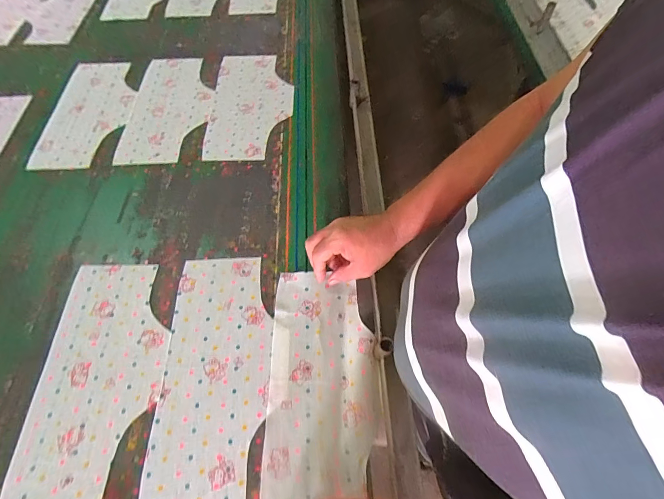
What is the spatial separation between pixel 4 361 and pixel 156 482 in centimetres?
28.5

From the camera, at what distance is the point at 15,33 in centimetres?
90.0

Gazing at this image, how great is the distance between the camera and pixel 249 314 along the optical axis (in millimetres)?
513

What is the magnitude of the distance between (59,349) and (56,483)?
0.169 m

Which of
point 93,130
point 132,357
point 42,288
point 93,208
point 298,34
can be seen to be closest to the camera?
point 132,357

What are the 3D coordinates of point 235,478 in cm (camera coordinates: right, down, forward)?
(-11.6, 27.4, 41.5)

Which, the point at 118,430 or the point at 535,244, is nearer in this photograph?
the point at 535,244

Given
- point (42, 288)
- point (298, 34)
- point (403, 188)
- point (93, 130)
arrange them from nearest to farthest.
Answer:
point (42, 288) < point (93, 130) < point (298, 34) < point (403, 188)

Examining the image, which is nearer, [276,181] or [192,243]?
[192,243]

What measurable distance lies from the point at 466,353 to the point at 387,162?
5.847ft

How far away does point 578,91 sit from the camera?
0.248 metres

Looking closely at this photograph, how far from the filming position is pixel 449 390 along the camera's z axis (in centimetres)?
30.9

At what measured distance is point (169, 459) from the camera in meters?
0.427

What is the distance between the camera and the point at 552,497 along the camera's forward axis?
238 mm

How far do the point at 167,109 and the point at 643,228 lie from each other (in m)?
0.804

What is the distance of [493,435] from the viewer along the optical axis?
272 mm

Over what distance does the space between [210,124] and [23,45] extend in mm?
646

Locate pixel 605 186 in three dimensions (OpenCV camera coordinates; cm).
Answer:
(16.3, -3.8, 20.6)

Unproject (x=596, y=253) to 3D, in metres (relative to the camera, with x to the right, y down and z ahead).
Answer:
(0.156, 0.002, 0.205)

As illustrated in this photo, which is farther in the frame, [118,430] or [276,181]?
[276,181]

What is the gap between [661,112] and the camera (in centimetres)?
18.2

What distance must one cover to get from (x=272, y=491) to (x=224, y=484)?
5.8cm

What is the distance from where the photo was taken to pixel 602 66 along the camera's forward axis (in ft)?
0.778
